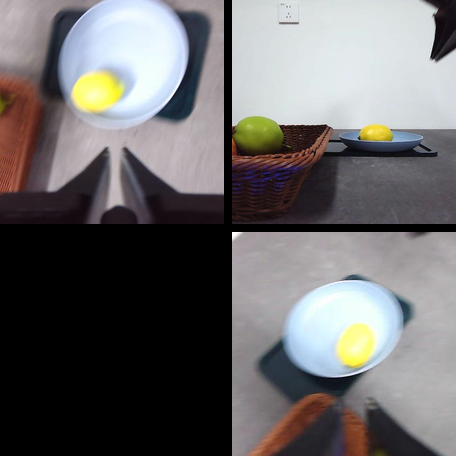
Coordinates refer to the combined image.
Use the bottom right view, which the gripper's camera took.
The basket at column 281, row 436 is at a depth of 40 cm.
The plate at column 317, row 321 is at a depth of 54 cm.
Pixel column 442, row 319 is at a depth of 50 cm.
Pixel column 333, row 234 is at a depth of 68 cm.
Pixel column 265, row 422 is at a depth of 48 cm.
Pixel column 375, row 427 is at a depth of 10 cm.
The camera is separated from pixel column 260, row 363 by 53 cm.
The distance separating pixel column 442, row 319 and the basket at column 281, row 436 is roughly 32 cm.
